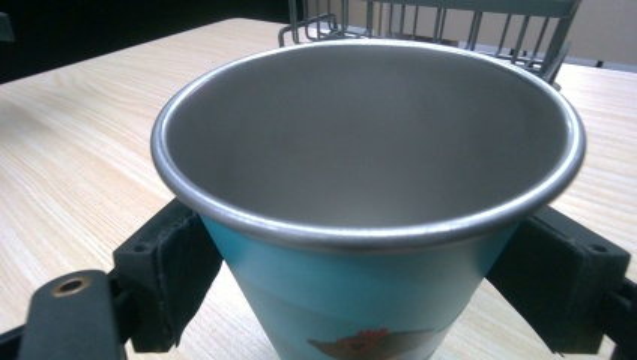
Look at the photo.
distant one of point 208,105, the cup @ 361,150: The cup @ 361,150.
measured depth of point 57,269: 18.2 centimetres.
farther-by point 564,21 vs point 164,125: 13.6 centimetres.
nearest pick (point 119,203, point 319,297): Point 319,297.
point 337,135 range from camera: 10.1 centimetres.
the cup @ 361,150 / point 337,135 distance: 0.9 centimetres.
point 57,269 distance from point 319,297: 20.0 centimetres.
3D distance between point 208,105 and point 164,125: 1.8 centimetres.
